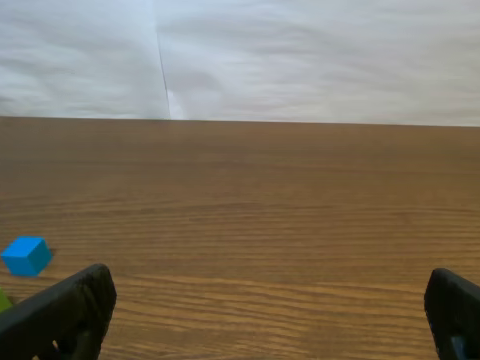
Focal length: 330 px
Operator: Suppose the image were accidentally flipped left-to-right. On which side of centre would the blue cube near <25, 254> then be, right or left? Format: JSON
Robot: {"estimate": "right"}
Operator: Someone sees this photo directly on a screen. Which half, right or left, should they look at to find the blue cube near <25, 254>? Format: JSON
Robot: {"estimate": "left"}
